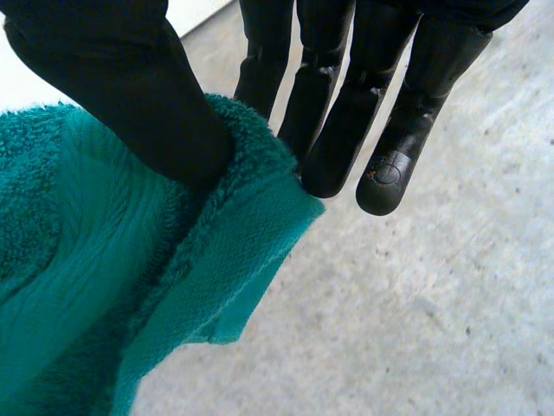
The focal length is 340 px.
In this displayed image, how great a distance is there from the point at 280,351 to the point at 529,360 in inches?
16.13

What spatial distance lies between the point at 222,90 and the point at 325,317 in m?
0.574

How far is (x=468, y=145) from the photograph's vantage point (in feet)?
2.194

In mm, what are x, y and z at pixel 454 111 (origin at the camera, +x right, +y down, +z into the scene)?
(371, -193, 697)

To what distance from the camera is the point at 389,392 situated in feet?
1.880

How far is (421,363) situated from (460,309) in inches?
4.54

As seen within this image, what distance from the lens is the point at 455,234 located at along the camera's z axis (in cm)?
62.5

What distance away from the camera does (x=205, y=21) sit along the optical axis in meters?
0.915

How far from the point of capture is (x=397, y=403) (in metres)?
0.565

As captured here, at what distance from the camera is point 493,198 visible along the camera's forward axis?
2.065 ft

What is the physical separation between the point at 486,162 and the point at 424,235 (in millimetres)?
189

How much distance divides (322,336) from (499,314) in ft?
0.991

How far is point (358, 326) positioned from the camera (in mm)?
613

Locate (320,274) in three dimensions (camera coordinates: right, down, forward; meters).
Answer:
(0.090, 0.133, 0.655)

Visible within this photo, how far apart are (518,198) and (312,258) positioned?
1.291 feet

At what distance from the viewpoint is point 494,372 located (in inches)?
21.63

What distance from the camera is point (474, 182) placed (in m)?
0.645

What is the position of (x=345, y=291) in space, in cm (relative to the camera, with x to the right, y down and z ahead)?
(13.4, 16.1, 63.6)
